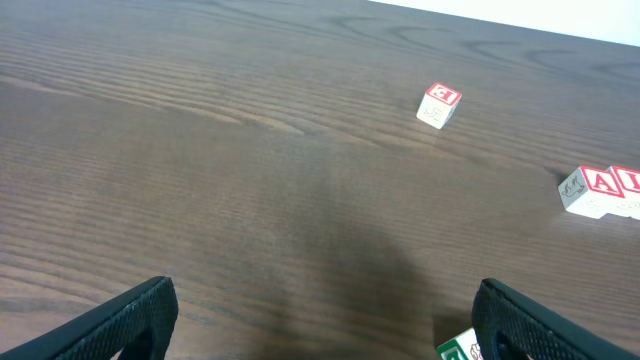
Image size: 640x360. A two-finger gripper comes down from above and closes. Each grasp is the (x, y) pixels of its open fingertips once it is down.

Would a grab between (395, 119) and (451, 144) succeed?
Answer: No

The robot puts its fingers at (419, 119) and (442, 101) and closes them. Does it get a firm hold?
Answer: Yes

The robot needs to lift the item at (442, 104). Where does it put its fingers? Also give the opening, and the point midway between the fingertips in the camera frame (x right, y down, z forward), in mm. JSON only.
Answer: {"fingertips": [[413, 101], [458, 123]], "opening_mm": 53, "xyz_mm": [120, -73, 345]}

